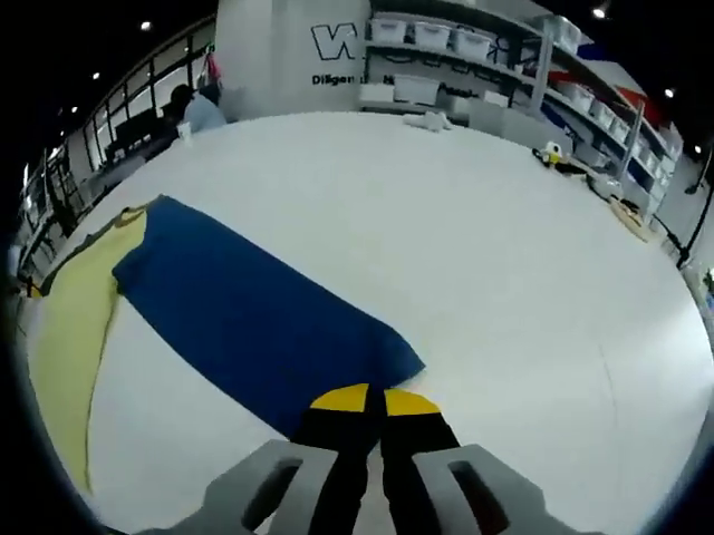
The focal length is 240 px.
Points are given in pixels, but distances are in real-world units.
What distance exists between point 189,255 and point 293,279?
0.388ft

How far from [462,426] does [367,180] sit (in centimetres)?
29.2

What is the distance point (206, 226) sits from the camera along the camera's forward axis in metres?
0.21

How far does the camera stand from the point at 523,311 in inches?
6.49

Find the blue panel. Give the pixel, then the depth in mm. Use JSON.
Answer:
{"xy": [241, 315], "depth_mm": 144}

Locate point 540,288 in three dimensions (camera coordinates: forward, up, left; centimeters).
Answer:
(18.3, -0.8, -16.3)

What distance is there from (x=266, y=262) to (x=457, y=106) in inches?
81.89

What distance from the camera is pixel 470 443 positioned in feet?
0.33

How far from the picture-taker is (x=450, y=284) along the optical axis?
0.18m

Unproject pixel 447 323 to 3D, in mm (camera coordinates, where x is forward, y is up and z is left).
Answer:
(155, -31, -54)

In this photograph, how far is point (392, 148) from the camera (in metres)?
0.41

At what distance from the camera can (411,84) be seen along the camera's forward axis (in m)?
1.48

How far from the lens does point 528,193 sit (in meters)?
0.34

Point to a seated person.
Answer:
(199, 108)

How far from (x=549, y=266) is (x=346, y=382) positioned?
237mm

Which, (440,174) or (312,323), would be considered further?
(440,174)

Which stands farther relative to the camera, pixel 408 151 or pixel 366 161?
pixel 408 151

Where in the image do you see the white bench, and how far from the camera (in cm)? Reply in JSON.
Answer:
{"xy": [479, 258], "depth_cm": 20.4}

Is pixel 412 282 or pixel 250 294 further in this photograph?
pixel 412 282

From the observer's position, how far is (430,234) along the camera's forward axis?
222mm
